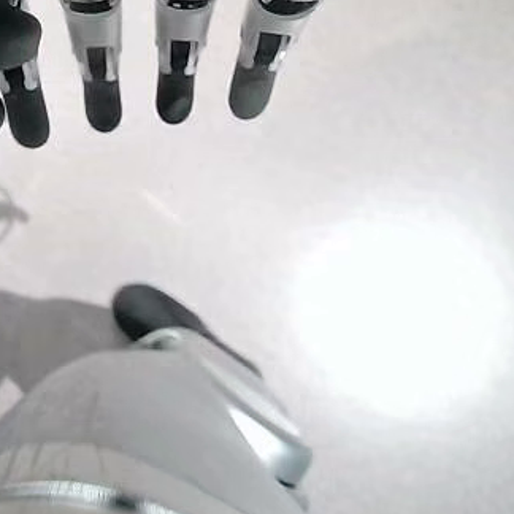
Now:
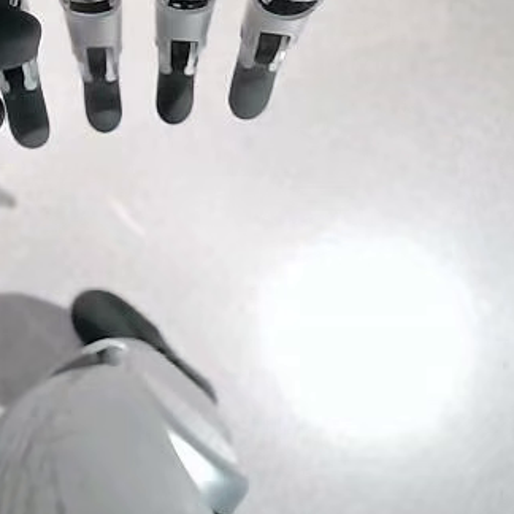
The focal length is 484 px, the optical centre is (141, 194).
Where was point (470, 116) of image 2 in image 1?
[490, 79]
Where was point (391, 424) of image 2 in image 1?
[438, 390]
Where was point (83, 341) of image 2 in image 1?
[130, 336]
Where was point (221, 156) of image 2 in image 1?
[244, 143]
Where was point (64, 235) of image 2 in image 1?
[99, 235]
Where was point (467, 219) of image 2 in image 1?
[496, 182]
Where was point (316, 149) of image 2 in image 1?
[338, 127]
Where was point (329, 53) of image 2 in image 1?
[342, 31]
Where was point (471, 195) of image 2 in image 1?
[499, 158]
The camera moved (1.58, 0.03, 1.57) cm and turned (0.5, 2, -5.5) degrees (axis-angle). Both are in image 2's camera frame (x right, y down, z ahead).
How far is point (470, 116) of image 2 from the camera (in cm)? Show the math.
In image 1: (490, 79)
Lens distortion: small
Corrected for the turn = (490, 79) rotated by (-0.5, -2, 5.5) degrees = (473, 118)
Disparity in x = 473 − 470 = 3 px, too small to triangulate
Depth by eye ≈ 56.7 cm
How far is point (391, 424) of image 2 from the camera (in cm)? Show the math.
In image 1: (438, 390)
Lens distortion: small
Corrected for the turn = (438, 390) rotated by (-0.5, -2, 5.5) degrees = (396, 417)
Disparity in y = 417 − 424 = -7 px, too small to triangulate
Depth by eye ≈ 54.1 cm
